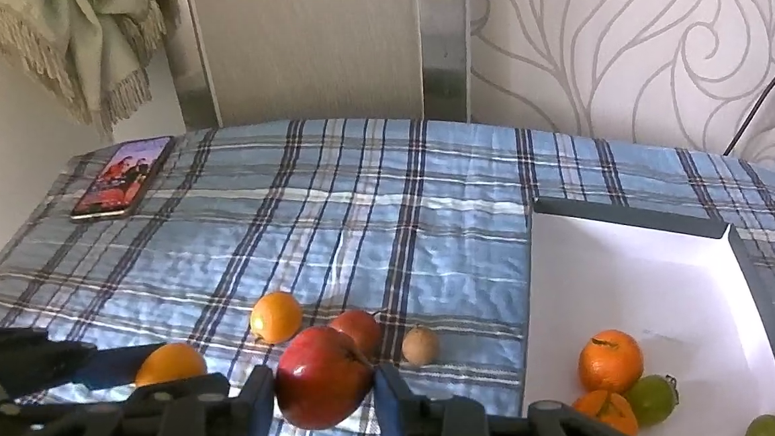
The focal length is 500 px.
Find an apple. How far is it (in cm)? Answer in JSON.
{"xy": [323, 387], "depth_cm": 13.5}
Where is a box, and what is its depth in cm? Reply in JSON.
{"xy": [615, 272], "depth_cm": 31.6}
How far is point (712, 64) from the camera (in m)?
0.455
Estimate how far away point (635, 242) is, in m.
0.320
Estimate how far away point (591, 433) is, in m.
0.073
